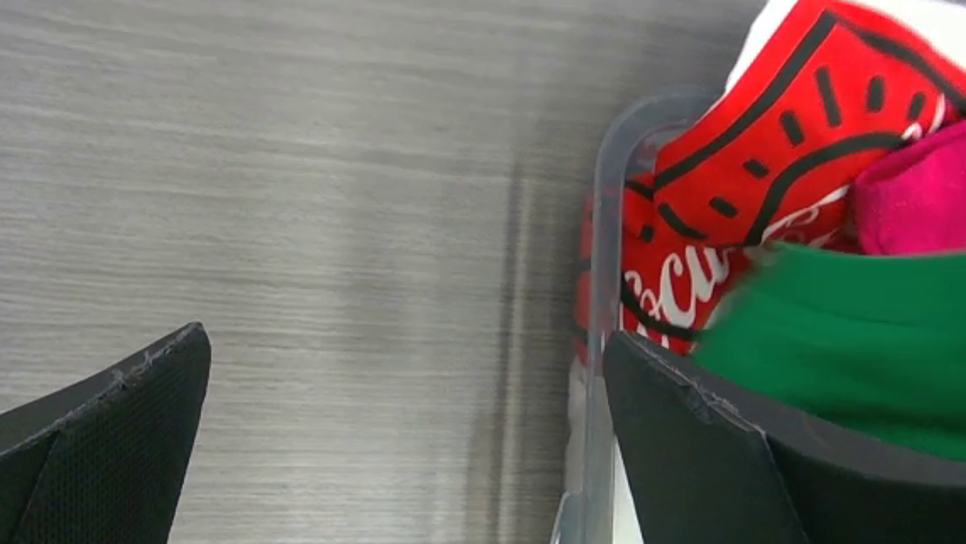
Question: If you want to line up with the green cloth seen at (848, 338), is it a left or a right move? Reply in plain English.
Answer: To line up with the green cloth, the gripper must shift right.

